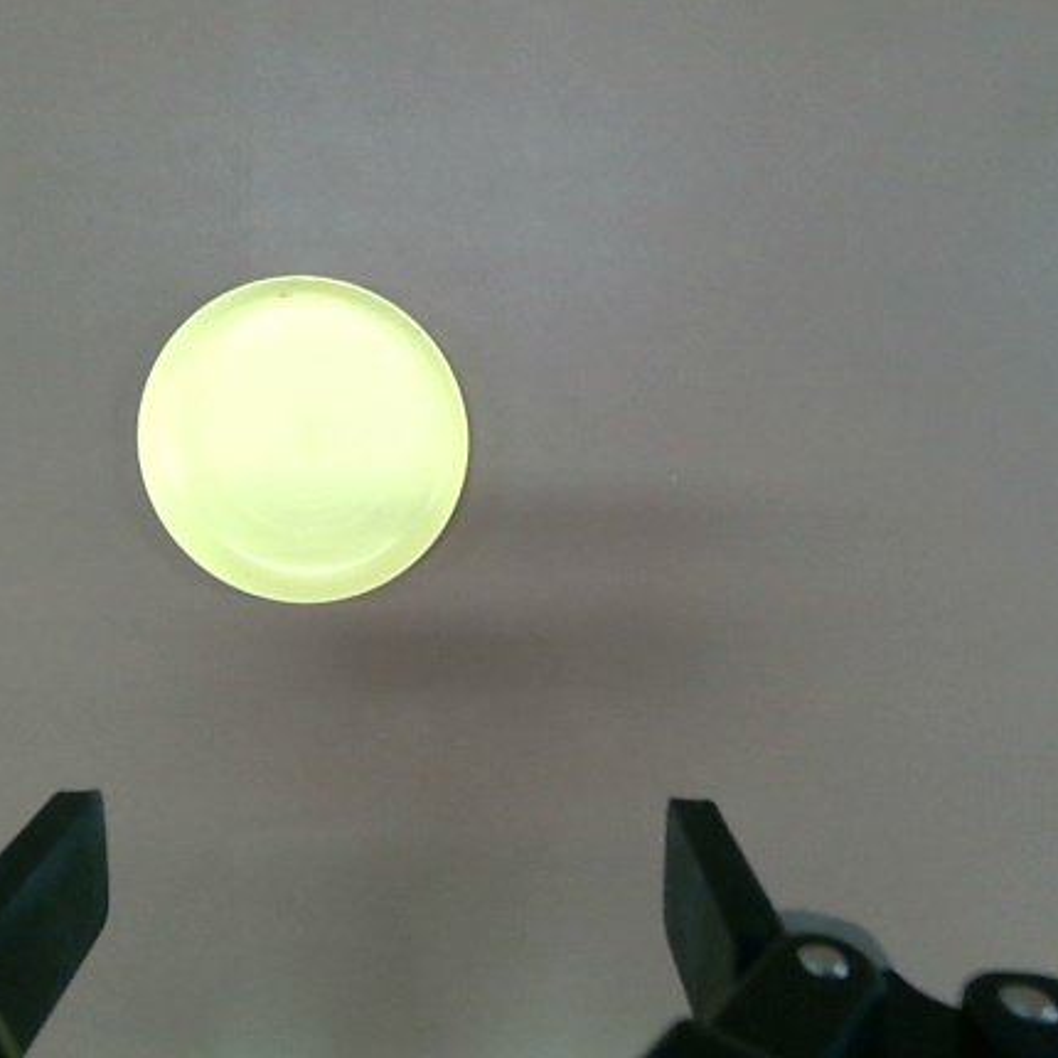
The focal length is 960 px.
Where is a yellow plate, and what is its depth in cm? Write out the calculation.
Location: (298, 412)
Endpoints: (139, 440), (468, 440)
Size in pixels = 468 - 139 = 329 px
True size: about 18.8 cm
Depth = focal length * true size / size in pixels = 960 * 18.8 / 329 = 54.9 cm
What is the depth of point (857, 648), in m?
0.574
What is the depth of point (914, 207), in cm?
54.3
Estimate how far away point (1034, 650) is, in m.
0.575
